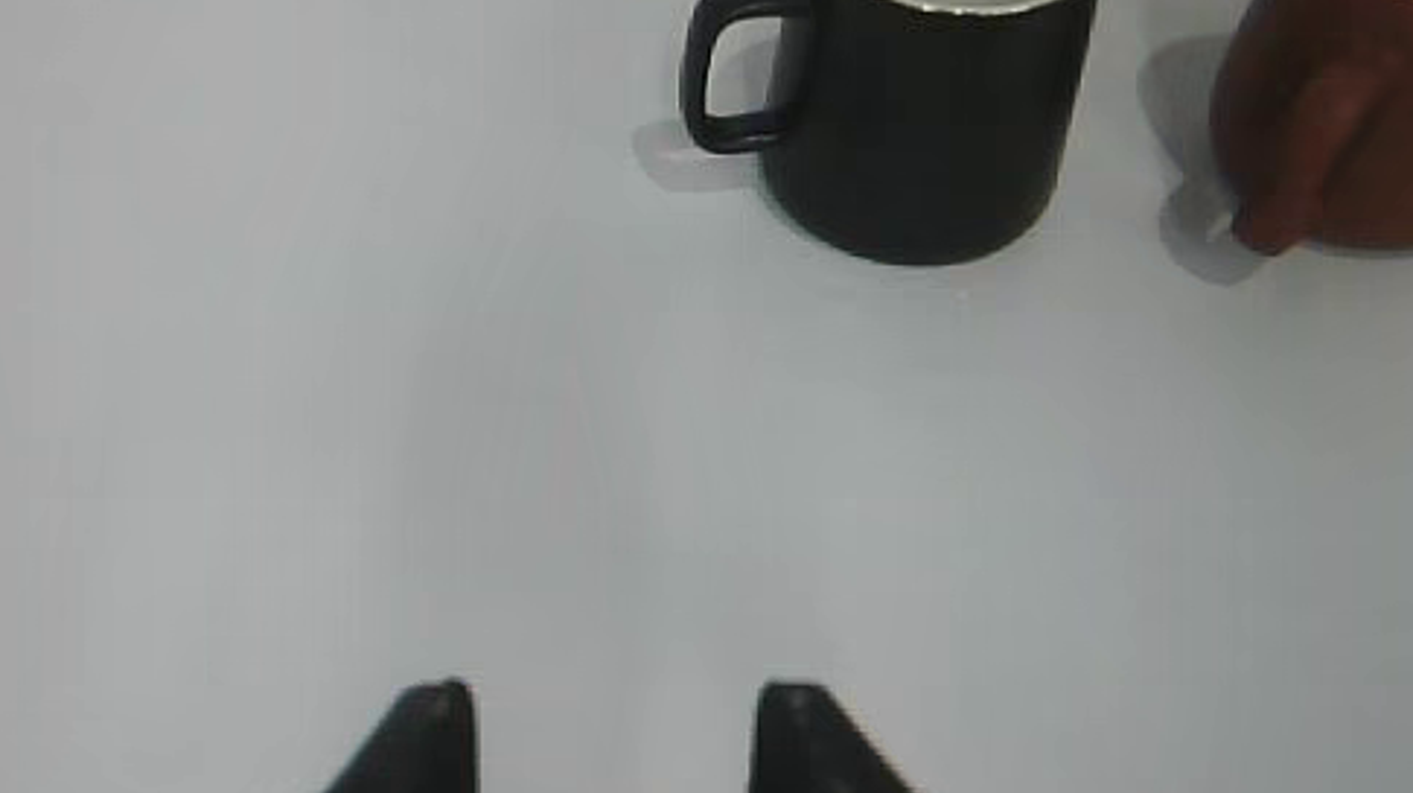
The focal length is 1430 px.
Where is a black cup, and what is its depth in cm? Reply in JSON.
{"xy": [933, 53], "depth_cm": 37.6}
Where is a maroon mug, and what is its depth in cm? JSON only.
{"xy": [1385, 53], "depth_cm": 37.9}
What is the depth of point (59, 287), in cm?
41.4
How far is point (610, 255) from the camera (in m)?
0.425
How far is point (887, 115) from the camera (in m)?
0.392
